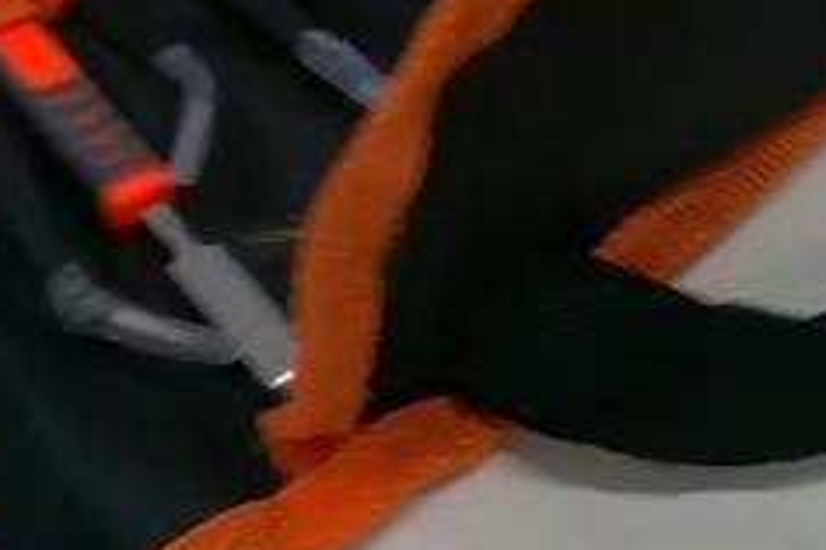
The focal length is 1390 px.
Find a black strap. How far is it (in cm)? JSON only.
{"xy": [603, 359], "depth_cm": 15.3}
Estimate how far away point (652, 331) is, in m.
0.15
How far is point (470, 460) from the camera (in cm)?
16.0
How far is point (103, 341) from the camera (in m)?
0.17
